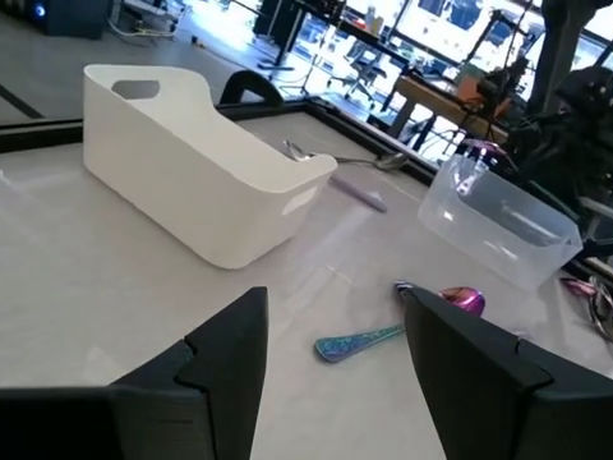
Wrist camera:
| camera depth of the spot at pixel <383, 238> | 49.6 centimetres |
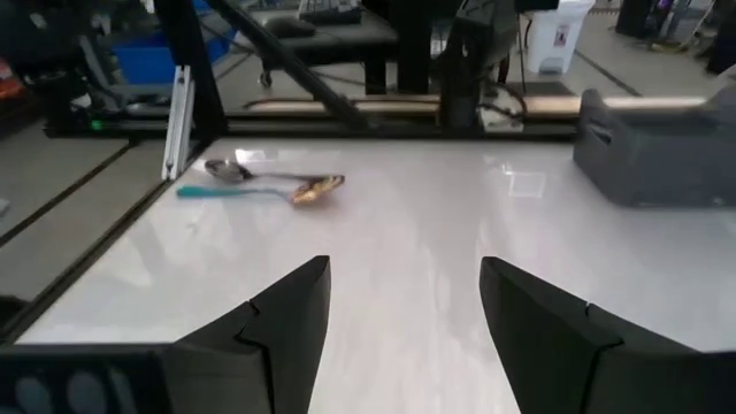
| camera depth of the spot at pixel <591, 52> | 358.9 centimetres |
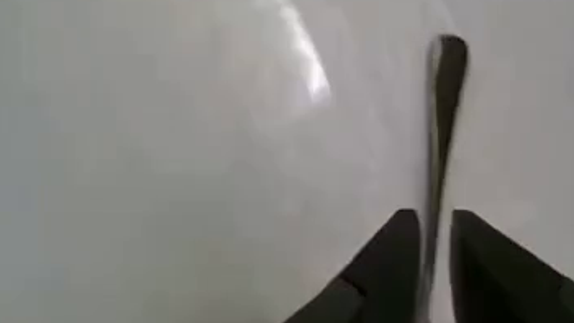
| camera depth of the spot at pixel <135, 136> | 23.7 centimetres |
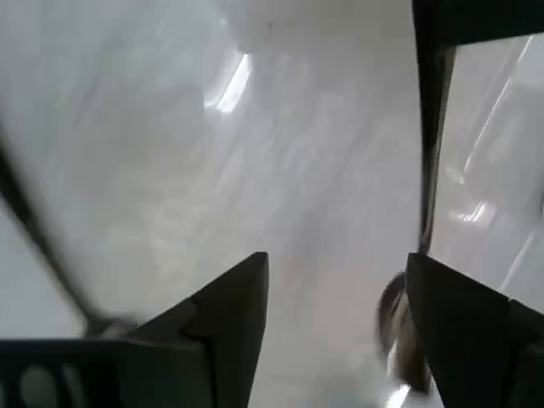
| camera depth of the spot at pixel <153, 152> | 17.0 centimetres |
